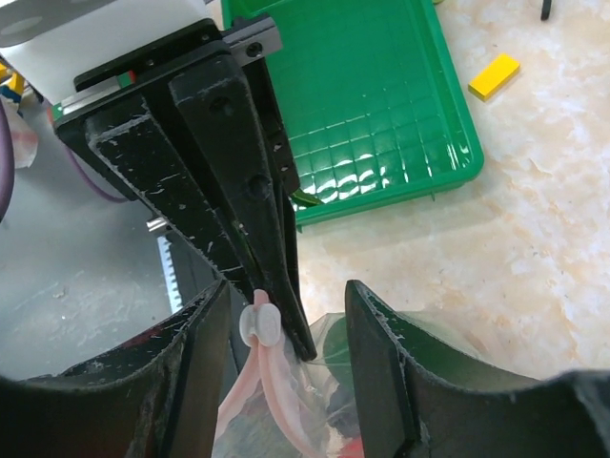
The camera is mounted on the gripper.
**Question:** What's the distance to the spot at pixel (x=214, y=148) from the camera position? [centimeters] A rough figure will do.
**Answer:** 13 centimeters

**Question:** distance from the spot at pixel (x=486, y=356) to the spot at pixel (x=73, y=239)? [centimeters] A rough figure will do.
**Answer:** 55 centimeters

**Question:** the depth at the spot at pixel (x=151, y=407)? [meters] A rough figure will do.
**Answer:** 0.07 meters

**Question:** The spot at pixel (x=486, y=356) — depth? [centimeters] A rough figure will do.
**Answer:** 39 centimeters

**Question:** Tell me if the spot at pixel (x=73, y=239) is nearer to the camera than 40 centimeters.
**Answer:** No

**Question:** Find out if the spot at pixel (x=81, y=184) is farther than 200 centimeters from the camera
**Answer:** No

